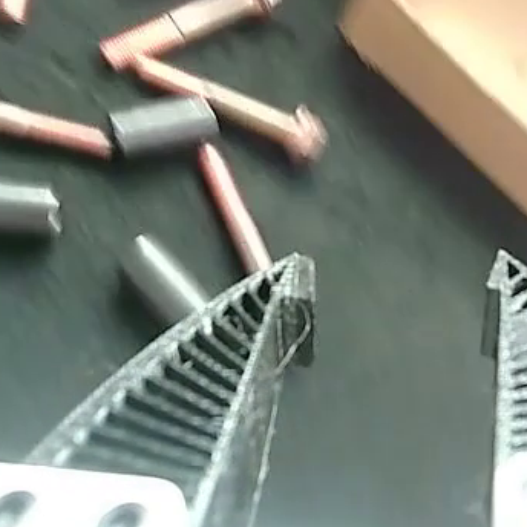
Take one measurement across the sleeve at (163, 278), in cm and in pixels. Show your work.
Physical size ~ 1.6 cm
Opposite edges: (142, 300), (180, 262)
Size in the image = sqrt((180 - 142)**2 + (300 - 262)**2) = 54 px
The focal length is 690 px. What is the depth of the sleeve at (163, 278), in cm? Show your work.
Distance from the camera = focal length * physical size / size in the image = 690 * 1.6 / 54 = 20.4 cm
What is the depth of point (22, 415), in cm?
20.1
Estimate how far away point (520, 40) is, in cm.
33.9
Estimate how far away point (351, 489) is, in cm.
22.1
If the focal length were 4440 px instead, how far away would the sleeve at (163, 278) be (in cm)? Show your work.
Distance from the camera = focal length * physical size / size in the image = 4440 * 1.6 / 54 = 131.6 cm
